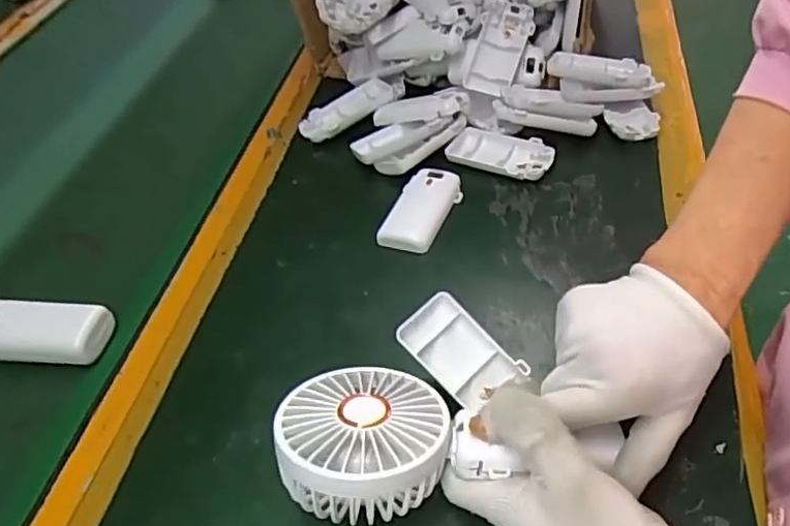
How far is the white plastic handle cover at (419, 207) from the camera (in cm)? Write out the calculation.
Edge pixels: (446, 170), (394, 250)
Actual size ≈ 8.1 cm
Size in the image = √((446 - 394)² + (250 - 170)²) = 95 px
Focal length ≈ 620 px
Depth = focal length × actual size / size in the image = 620 × 8.1 / 95 = 52.9 cm
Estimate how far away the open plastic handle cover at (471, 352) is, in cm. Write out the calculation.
Edge pixels: (431, 297), (518, 383)
Actual size ≈ 7.7 cm
Size in the image = √((518 - 431)² + (383 - 297)²) = 122 px
Depth = focal length × actual size / size in the image = 620 × 7.7 / 122 = 39.1 cm
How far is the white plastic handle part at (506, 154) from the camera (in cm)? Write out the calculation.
Edge pixels: (447, 145), (553, 164)
Actual size ≈ 9.8 cm
Size in the image = √((553 - 447)² + (164 - 145)²) = 108 px
Depth = focal length × actual size / size in the image = 620 × 9.8 / 108 = 56.3 cm
